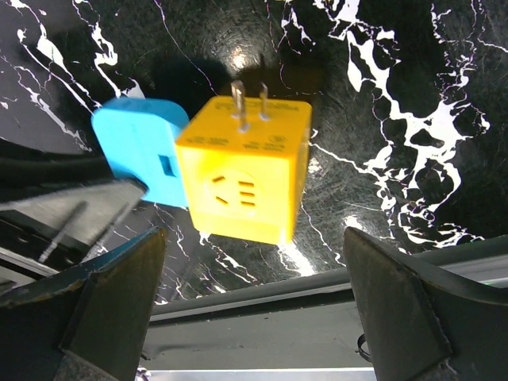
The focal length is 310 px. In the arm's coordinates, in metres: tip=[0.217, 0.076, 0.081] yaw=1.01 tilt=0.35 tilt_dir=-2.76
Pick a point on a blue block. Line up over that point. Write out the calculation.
Blue block: at (138, 131)
Where the gripper would land: (260, 216)
Gap right in the picture: about -0.072 m
Gap up in the picture: about 0.032 m
Picture right, in the arm's axes = (cos(yaw), sin(yaw)) = (cos(1.01), sin(1.01)) = (0.532, 0.847)
Picture up, in the arm's axes = (-sin(yaw), cos(yaw)) = (-0.847, 0.532)
Move = gap right * picture right + gap up * picture up = -0.072 * (0.532, 0.847) + 0.032 * (-0.847, 0.532) = (-0.065, -0.044) m
New position = tip + move = (0.217, 0.076) + (-0.065, -0.044) = (0.152, 0.032) m
Length of the move = sqrt((-0.065)^2 + (-0.044)^2) = 0.078 m
Lined up before the move (within 0.02 m)? 0.078 >= 0.02, so no
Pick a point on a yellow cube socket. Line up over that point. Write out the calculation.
Yellow cube socket: at (242, 150)
Where the gripper would land: (260, 216)
Gap right in the picture: about -0.008 m
Gap up in the picture: about 0.037 m
Picture right, in the arm's axes = (cos(yaw), sin(yaw)) = (cos(1.01), sin(1.01)) = (0.532, 0.847)
Picture up, in the arm's axes = (-sin(yaw), cos(yaw)) = (-0.847, 0.532)
Move = gap right * picture right + gap up * picture up = -0.008 * (0.532, 0.847) + 0.037 * (-0.847, 0.532) = (-0.036, 0.013) m
New position = tip + move = (0.217, 0.076) + (-0.036, 0.013) = (0.181, 0.089) m
Length of the move = sqrt((-0.036)^2 + 0.013^2) = 0.038 m
Lined up before the move (within 0.02 m)? 0.038 >= 0.02, so no
